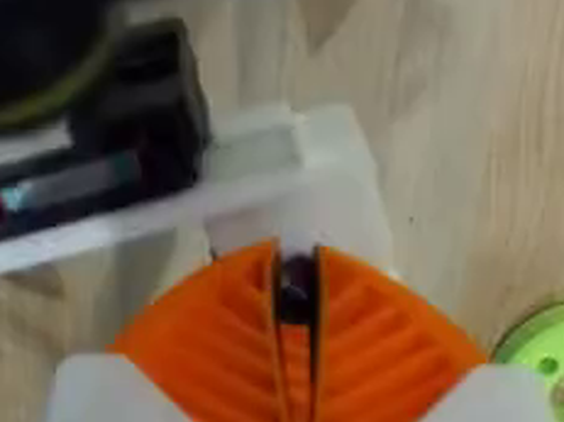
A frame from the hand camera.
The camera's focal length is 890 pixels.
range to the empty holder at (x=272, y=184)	0.183 meters
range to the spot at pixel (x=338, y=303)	0.177 meters
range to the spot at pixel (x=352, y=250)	0.197 meters
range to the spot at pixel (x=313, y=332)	0.176 meters
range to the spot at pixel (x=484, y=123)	0.384 meters
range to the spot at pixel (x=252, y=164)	0.184 meters
